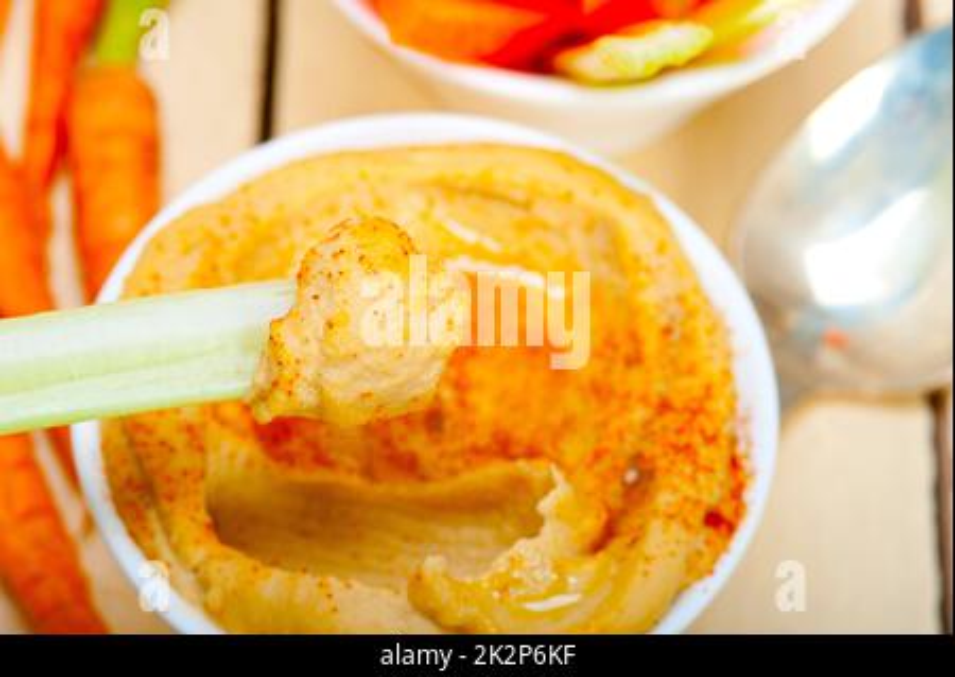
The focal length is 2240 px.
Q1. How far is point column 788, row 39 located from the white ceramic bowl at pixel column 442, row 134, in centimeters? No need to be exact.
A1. 6 centimeters

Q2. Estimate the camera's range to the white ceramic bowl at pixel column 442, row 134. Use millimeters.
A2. 369 millimeters

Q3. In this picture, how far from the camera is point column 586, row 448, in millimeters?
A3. 363 millimeters

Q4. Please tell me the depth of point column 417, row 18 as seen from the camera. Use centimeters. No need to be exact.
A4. 37 centimeters

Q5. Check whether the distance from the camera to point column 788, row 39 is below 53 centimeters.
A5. Yes

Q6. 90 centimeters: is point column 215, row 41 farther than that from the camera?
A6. No

